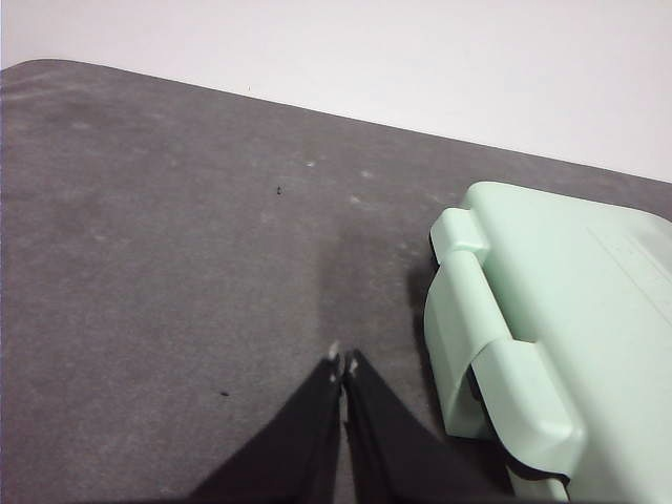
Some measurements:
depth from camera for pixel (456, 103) Roughly 69.4cm.
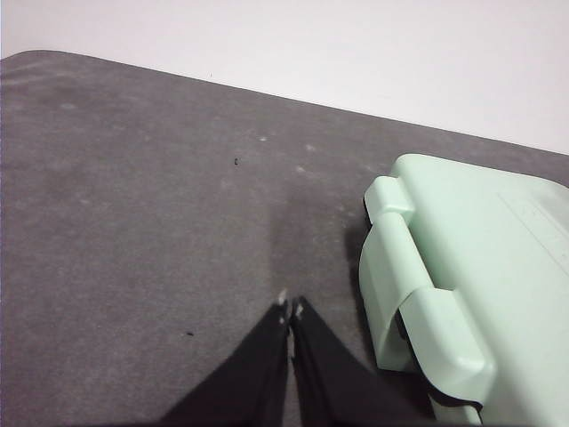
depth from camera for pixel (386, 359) Roughly 25.1cm.
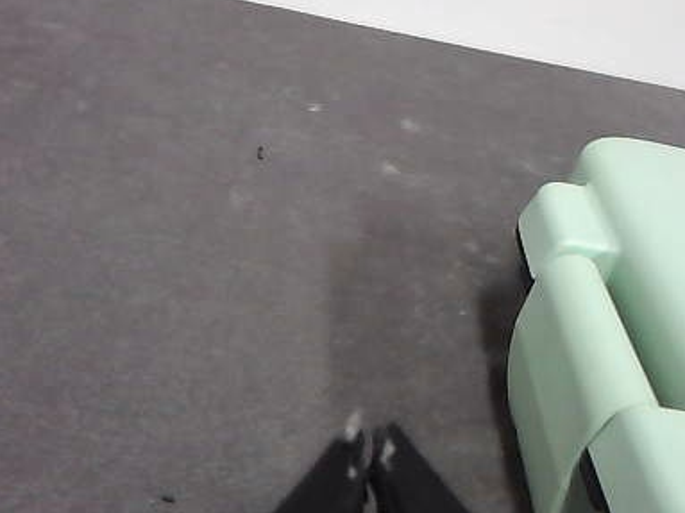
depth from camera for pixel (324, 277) Roughly 36.9cm.
